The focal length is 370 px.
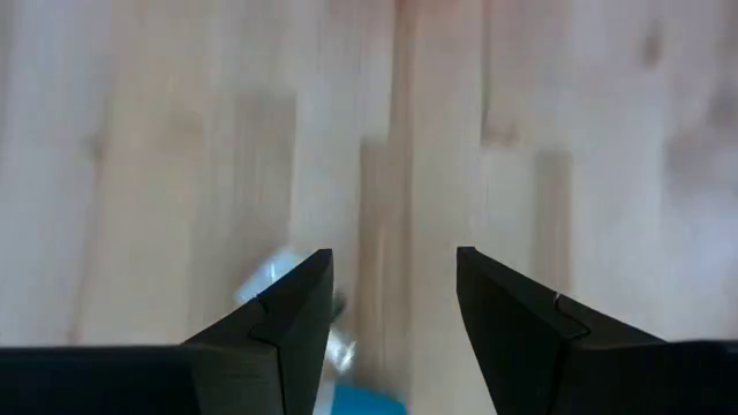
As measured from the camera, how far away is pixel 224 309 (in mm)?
172

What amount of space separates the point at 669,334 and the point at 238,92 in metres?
0.233

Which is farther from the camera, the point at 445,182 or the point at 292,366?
the point at 445,182

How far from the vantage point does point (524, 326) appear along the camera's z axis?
7.0 centimetres

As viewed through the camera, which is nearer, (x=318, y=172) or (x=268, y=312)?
(x=268, y=312)

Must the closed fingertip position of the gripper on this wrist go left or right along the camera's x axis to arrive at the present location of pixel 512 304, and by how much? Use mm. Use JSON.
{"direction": "right", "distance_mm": 18}

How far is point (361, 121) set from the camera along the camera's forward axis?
0.180 meters

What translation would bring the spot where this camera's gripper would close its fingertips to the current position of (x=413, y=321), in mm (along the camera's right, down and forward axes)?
(11, 35, 63)

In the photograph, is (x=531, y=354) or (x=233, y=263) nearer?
(x=531, y=354)

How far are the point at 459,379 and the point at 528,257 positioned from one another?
0.065m

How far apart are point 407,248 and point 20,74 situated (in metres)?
0.204

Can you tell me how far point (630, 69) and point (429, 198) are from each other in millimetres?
120

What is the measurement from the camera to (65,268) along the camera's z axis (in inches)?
6.77

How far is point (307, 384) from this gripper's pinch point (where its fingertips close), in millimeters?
43

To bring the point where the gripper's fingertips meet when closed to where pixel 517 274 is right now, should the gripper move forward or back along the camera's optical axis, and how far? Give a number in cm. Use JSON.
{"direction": "back", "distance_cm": 2.4}

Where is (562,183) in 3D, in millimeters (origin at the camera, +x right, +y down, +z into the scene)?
(93, -10, 179)

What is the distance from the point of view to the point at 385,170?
0.178 meters

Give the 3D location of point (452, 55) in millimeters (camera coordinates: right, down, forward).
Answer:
(42, -72, 183)

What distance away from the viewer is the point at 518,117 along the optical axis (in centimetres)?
18.1

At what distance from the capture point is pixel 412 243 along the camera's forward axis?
0.175m

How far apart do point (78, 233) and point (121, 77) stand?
0.252 feet

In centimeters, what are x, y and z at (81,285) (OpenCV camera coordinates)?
(-13.2, 3.8, 17.1)

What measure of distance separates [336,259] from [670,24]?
0.665 feet

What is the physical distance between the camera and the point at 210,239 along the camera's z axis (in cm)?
17.4

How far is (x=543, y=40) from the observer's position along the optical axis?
185 mm
